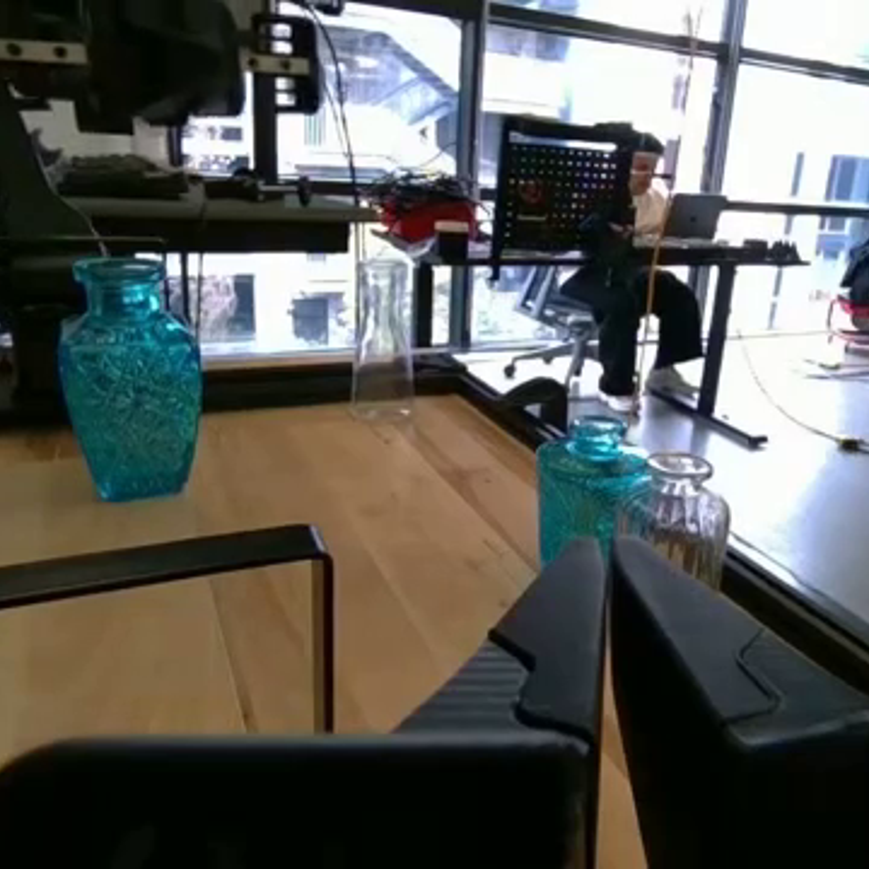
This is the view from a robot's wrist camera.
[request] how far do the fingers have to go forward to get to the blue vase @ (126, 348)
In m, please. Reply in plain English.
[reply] Looking down the gripper's axis, the fingertips are behind the blue vase @ (126, 348) by 0.299 meters.
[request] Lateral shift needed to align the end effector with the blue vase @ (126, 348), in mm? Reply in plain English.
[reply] Centering the tool tip on the blue vase @ (126, 348) calls for a sideways translation of 221 millimeters left.
